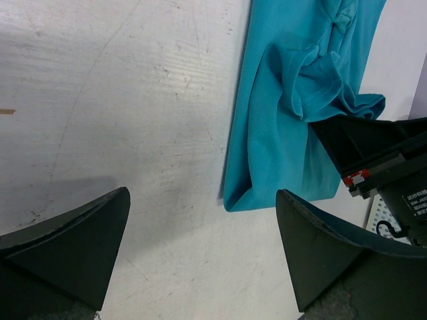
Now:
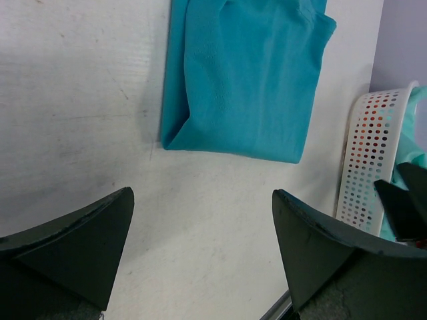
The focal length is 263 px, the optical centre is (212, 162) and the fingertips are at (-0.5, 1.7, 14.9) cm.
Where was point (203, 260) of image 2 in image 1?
[246, 274]
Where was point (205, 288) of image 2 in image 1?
[244, 298]
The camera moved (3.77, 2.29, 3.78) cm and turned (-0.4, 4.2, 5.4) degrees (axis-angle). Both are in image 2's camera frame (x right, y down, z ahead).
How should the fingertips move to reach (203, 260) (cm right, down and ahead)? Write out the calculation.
Match in image 1: (246, 274)
Lens distortion: small
Without the rotation = (246, 274) rotated by (0.4, -4.2, -5.4) degrees = (237, 268)
Shift in x = 237 - 203 = 34 px
Pixels from centre = 237 - 212 = 25 px
Depth = (focal length * move right - pixels from centre * move ahead) / shift = (263 * 3.77 - 25 * 3.78) / 34 = (991.51 - 94.5) / 34 = 897.01 / 34 = 26.4 cm
Right of the camera = (x - centre x) * depth / focal length = (203 - 212) * 26.4 / 263 = -0.9 cm
Down from the camera = (y - centre y) * depth / focal length = (260 - 162) * 26.4 / 263 = 9.8 cm
Offset = (right, down, depth) - fingertips = (-0.9, 9.8, 26.4) - (-0.5, 1.7, 14.9) = (-0.4, 8.1, 11.5) cm
Between the fingers? no
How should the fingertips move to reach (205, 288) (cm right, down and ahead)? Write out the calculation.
Match in image 1: (244, 298)
Lens distortion: small
Without the rotation = (244, 298) rotated by (0.4, -4.2, -5.4) degrees = (237, 292)
Shift in x = 237 - 205 = 32 px
Pixels from centre = 237 - 212 = 25 px
Depth = (focal length * move right - pixels from centre * move ahead) / shift = (263 * 3.77 - 25 * 3.78) / 32 = (991.51 - 94.5) / 32 = 897.01 / 32 = 28.0 cm
Right of the camera = (x - centre x) * depth / focal length = (205 - 212) * 28.0 / 263 = -0.7 cm
Down from the camera = (y - centre y) * depth / focal length = (288 - 162) * 28.0 / 263 = 13.4 cm
Offset = (right, down, depth) - fingertips = (-0.7, 13.4, 28.0) - (-0.5, 1.7, 14.9) = (-0.2, 11.7, 13.1) cm
Between the fingers? no
